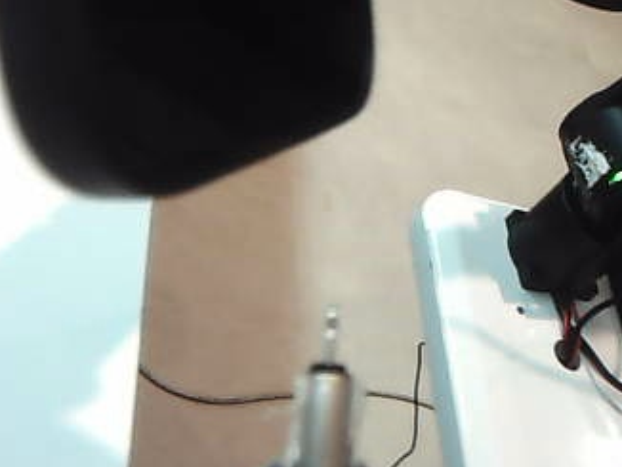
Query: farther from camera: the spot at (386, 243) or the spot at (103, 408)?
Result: The spot at (386, 243).
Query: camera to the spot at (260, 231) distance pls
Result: Approx. 1.54 m.
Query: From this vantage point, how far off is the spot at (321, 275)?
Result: Approx. 1.54 m.
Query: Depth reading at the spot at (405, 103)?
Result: Approx. 1.93 m.
